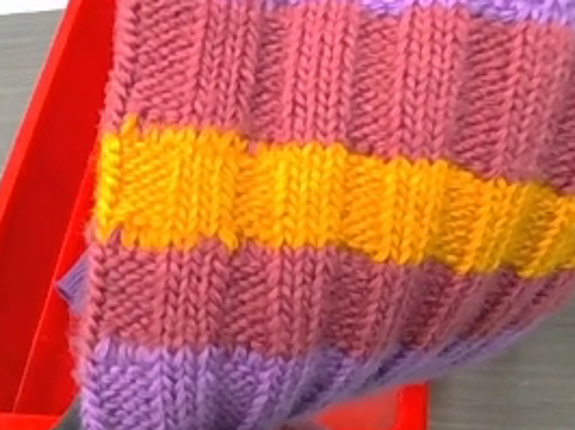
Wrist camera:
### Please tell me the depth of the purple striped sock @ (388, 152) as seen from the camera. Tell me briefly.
It's roughly 9.2cm from the lens.

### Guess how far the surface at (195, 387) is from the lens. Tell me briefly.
It's 8.4cm away.

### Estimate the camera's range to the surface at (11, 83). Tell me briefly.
Looks like 76.9cm.

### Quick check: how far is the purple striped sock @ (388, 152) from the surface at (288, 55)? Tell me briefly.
My estimate is 1.5cm.

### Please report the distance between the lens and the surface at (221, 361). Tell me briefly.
It's about 8.6cm away.

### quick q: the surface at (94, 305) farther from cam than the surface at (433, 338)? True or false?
false

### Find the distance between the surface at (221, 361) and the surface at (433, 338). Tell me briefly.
About 3.0cm, straight-line.

